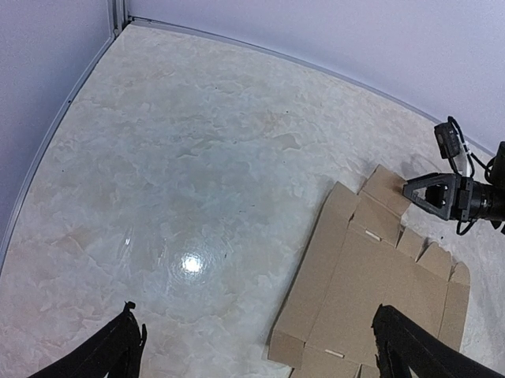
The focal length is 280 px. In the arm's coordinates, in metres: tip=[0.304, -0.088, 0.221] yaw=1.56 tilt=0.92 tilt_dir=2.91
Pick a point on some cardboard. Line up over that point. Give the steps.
Cardboard: at (365, 261)
Going straight down, the gripper lands at: (202, 315)
Offset right in the picture ≈ 0.220 m
Offset up in the picture ≈ 0.062 m
Picture right, in the arm's axes = (cos(yaw), sin(yaw)) = (cos(1.56), sin(1.56)) = (0.011, 1.000)
Picture up, in the arm's axes = (-sin(yaw), cos(yaw)) = (-1.000, 0.011)
Move = offset right · picture right + offset up · picture up = 0.220 · (0.011, 1.000) + 0.062 · (-1.000, 0.011) = (-0.060, 0.221) m
Goal = tip + move = (0.304, -0.088) + (-0.060, 0.221) = (0.244, 0.133) m
Distance to move = √((-0.060)² + 0.221²) = 0.229 m
Lined up already (within 0.02 m)? 0.229 ≥ 0.02, so no
